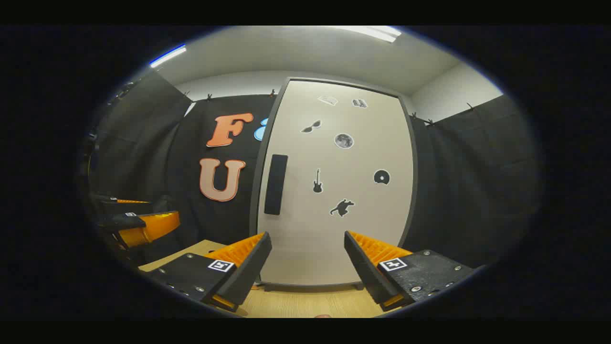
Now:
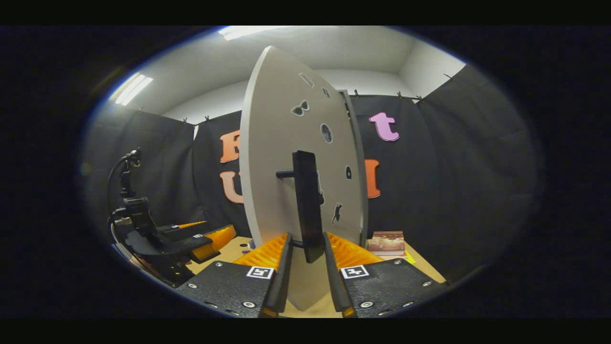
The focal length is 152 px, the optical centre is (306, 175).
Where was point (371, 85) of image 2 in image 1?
hidden
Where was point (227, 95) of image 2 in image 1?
[230, 81]
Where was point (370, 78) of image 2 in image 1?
hidden
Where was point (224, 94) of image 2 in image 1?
[228, 79]
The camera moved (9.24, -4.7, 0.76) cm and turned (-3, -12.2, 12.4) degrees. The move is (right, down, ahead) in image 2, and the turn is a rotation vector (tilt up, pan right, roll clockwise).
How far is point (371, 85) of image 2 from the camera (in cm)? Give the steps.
Same point in image 1: hidden, so can't triangulate
Depth by eye: about 143.7 cm
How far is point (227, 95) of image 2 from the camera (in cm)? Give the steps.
Same point in image 1: (230, 81)
Lens distortion: too large to triangulate
Depth by eye: about 144.0 cm
